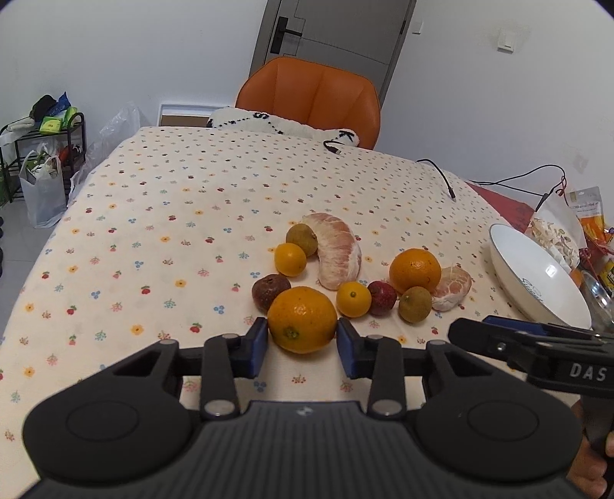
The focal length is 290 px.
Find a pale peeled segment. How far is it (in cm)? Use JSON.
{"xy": [340, 255], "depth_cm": 23.1}
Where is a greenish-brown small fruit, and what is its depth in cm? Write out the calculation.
Position in the image: (299, 234)
Edge pixels: (289, 228), (317, 248)
Span in pixels = √((317 − 289)² + (248 − 228)²) = 34 px
Actual span ≈ 2.7 cm
Distance from the camera = focal length × actual span ÷ span in pixels = 290 × 2.7 ÷ 34 = 23.0 cm
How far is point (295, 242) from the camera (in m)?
0.229
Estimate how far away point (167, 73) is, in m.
1.232
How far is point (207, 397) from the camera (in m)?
0.064
